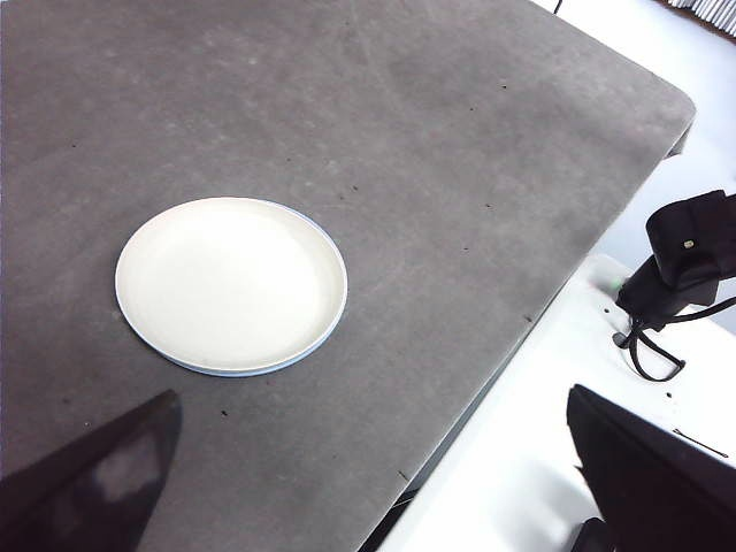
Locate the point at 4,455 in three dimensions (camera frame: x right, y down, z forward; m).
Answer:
(-0.277, 0.134, 0.388)

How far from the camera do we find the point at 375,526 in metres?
0.413

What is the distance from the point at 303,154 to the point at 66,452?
0.571 metres

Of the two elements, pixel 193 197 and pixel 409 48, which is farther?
pixel 409 48

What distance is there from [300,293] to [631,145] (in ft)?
1.868

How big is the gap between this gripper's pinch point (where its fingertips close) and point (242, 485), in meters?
0.335

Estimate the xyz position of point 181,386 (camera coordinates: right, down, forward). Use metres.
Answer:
(-0.166, 0.094, 0.445)

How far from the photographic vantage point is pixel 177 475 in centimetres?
40.6

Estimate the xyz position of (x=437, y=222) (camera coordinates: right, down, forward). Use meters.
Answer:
(0.072, -0.064, 0.613)

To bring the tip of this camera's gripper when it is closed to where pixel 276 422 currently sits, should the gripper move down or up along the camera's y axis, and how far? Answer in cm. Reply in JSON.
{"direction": "down", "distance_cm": 9.4}

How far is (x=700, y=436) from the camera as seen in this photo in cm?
51.4

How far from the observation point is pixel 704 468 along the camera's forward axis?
83 millimetres

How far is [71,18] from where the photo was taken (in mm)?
691

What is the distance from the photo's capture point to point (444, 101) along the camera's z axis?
2.468ft

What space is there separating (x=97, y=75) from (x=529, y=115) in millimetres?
582

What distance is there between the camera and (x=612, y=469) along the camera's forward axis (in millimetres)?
100

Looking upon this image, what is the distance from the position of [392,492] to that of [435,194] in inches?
13.90

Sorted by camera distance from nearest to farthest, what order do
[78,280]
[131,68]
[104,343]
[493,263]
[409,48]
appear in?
[104,343]
[78,280]
[493,263]
[131,68]
[409,48]

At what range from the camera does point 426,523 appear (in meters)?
0.423

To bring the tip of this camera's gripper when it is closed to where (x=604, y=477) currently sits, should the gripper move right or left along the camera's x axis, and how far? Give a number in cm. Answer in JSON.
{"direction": "right", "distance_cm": 4.4}

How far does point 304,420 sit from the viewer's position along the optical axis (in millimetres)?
450

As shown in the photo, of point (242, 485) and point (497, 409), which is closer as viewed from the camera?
point (242, 485)

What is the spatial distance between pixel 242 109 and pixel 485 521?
53.6 cm

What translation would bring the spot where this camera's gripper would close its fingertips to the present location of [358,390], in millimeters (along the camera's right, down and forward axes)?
(-18, 74, 352)

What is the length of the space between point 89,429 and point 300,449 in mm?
166

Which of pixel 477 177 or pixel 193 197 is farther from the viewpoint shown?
pixel 477 177

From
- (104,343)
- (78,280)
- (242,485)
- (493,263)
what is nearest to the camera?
(242,485)
